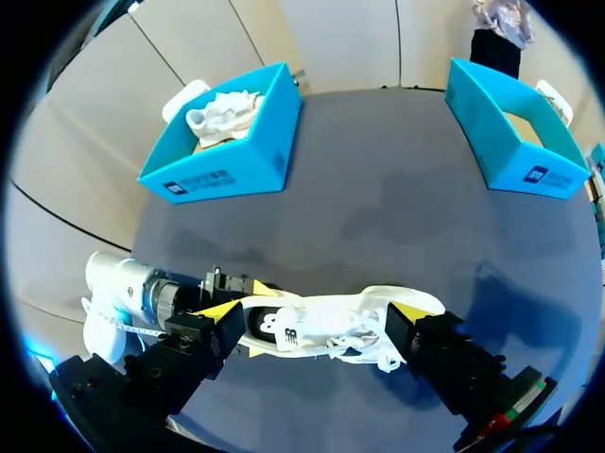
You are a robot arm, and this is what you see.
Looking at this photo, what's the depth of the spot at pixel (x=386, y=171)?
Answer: About 33.6 cm.
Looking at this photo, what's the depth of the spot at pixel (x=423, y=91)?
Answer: About 39.4 cm.
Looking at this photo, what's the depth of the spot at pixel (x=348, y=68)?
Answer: About 119.1 cm.
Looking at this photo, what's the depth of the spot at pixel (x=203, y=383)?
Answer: About 27.5 cm.
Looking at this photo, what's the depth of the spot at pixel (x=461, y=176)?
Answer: About 29.6 cm.
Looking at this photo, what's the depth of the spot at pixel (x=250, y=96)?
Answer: About 39.1 cm.
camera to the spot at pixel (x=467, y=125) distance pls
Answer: About 30.0 cm.
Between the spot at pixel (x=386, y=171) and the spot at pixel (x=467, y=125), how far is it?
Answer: About 24.7 cm.
